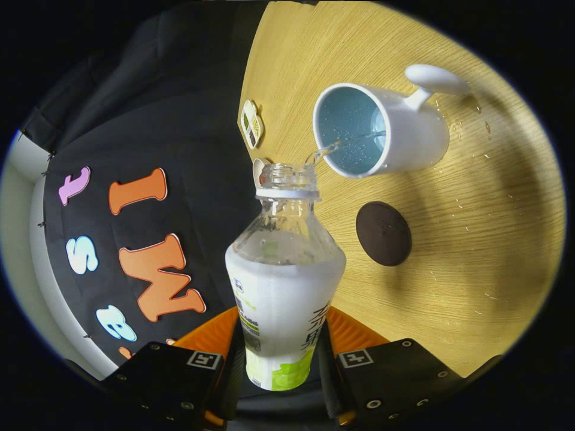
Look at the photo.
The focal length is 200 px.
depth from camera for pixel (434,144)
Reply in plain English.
About 0.115 m.
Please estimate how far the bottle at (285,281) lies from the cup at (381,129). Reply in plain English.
I'd say 0.185 m.
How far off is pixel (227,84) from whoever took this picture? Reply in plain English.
Around 0.783 m.
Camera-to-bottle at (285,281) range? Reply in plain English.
Approximately 0.076 m.
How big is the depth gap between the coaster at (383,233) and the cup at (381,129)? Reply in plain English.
Around 0.086 m, I think.
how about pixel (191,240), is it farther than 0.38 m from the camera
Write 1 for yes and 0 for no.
1
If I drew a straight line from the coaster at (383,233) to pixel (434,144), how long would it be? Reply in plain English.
Just about 0.166 m.
